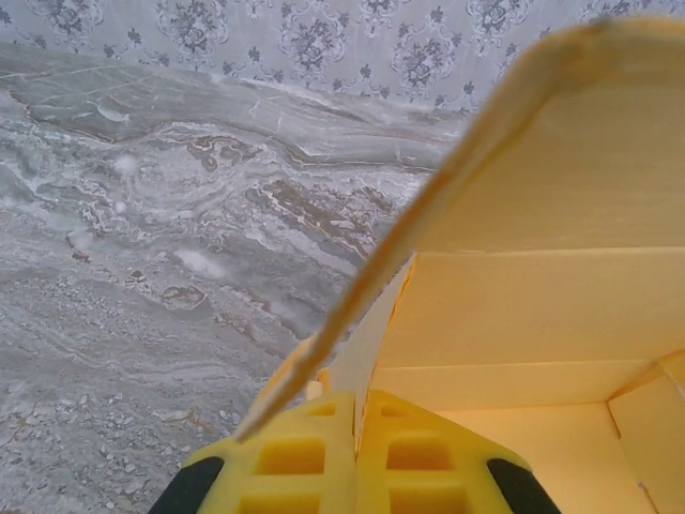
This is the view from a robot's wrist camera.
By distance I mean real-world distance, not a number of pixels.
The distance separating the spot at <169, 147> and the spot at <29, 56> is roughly one hundred ninety-three millimetres.
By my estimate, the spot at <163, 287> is two hundred twenty-eight millimetres from the camera.
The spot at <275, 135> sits three hundred fifty-four millimetres from the camera.
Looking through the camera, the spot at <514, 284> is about ninety-nine millimetres away.
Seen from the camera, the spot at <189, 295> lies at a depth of two hundred twenty-seven millimetres.
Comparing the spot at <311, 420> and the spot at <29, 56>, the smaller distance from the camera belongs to the spot at <311, 420>.
